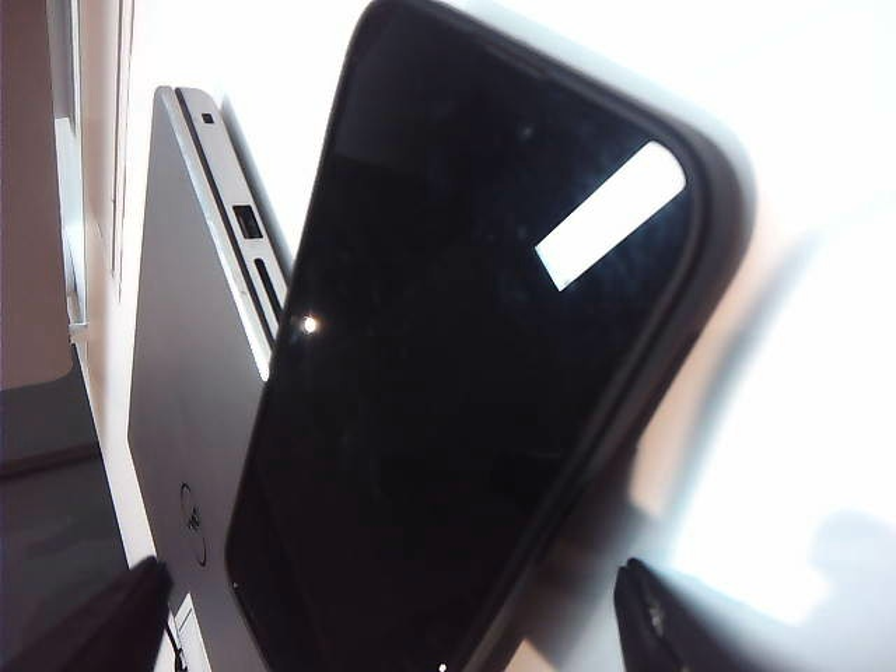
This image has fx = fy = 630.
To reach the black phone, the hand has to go right.
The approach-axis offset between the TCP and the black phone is 0.021 m.
